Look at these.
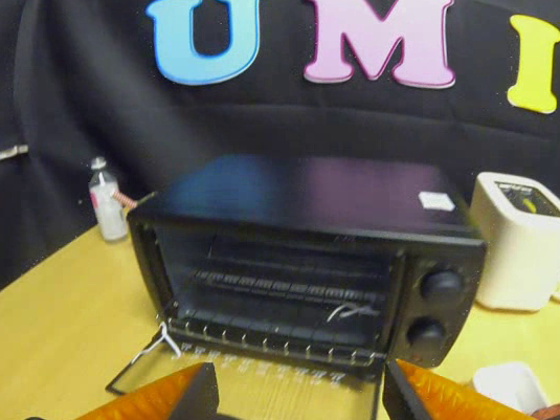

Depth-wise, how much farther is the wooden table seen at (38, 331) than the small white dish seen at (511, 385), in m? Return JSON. {"result_m": 0.147}
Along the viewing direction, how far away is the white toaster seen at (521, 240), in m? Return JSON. {"result_m": 0.357}
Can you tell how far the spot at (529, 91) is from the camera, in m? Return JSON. {"result_m": 0.652}
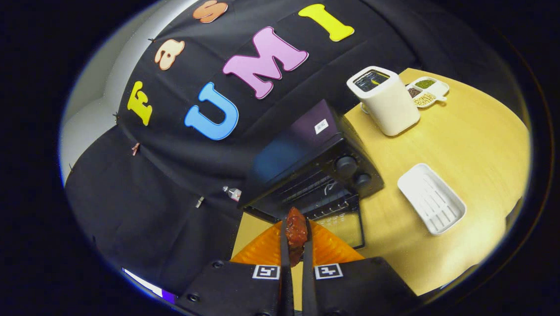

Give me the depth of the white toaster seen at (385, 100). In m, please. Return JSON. {"result_m": 0.292}
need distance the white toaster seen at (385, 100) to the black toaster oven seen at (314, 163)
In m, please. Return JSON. {"result_m": 0.248}
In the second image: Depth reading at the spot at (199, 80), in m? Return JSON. {"result_m": 0.703}
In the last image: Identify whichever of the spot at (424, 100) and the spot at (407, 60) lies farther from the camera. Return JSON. {"result": "spot at (407, 60)"}
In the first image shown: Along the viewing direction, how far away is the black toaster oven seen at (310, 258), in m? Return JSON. {"result_m": 0.453}
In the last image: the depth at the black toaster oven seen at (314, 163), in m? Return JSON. {"result_m": 0.263}
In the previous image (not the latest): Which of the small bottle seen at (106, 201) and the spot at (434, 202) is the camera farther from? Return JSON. {"result": "small bottle seen at (106, 201)"}
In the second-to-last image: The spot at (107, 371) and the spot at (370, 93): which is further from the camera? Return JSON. {"result": "spot at (370, 93)"}
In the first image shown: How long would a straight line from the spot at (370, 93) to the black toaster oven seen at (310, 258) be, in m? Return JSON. {"result_m": 0.518}
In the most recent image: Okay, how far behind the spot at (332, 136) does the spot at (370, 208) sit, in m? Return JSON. {"result_m": 0.046}
